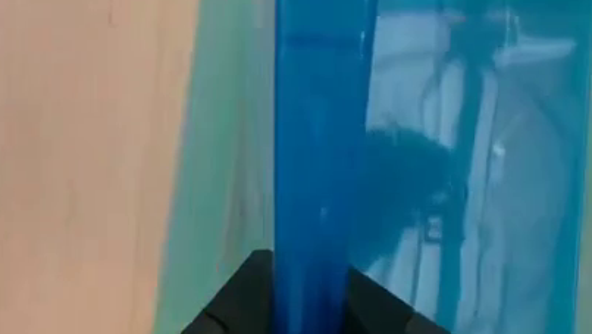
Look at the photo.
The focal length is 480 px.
What's the z-distance of the surface at (172,89) from the camera in cm? A rough figure will do. Answer in a sentence.
Answer: That's 24 cm.
Who's closer to the camera, the surface at (140,208) or the surface at (285,331)? Answer in a sentence.
Answer: The surface at (285,331) sits closer.
Range to the surface at (387,202) in cm? A rough figure will do. Answer in a sentence.
Answer: It's 22 cm away.
I need to know which is nearer the camera, the surface at (558,96) or the surface at (75,324). Answer in a sentence.
Answer: The surface at (558,96) is nearer.
